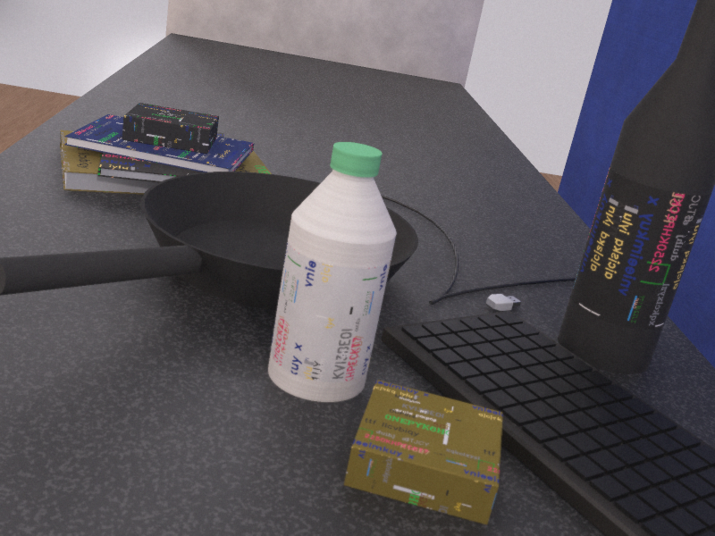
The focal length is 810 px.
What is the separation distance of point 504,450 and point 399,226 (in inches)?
11.44

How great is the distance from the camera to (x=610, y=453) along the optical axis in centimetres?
49.6

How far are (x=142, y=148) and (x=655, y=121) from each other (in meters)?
0.505

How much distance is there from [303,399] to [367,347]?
53 millimetres

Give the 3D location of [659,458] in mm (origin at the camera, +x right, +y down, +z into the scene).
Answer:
(188, 119, 503)

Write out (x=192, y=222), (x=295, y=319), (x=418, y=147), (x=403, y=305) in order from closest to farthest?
1. (x=295, y=319)
2. (x=403, y=305)
3. (x=192, y=222)
4. (x=418, y=147)

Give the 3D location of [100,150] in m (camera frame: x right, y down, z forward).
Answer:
(-0.264, -0.121, 0.829)

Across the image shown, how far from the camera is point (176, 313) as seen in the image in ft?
1.958

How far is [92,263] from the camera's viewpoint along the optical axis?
1.673 feet

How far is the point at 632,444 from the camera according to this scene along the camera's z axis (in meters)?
0.507

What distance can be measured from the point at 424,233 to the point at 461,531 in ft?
1.539

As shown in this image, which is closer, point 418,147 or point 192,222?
point 192,222

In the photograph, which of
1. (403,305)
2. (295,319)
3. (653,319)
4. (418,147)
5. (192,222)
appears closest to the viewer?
(295,319)

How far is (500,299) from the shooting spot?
0.708 meters

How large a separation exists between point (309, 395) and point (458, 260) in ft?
1.078

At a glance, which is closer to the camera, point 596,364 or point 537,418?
point 537,418

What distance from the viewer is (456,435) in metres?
0.462

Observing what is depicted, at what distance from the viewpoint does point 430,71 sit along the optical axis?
1894 mm

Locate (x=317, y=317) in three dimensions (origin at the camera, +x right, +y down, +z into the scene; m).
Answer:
(-0.025, 0.031, 0.497)

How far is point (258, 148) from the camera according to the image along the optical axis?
1058mm

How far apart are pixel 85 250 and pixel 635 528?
47.0cm

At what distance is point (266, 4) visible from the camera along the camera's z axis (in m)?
1.821

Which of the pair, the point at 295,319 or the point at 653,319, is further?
the point at 653,319
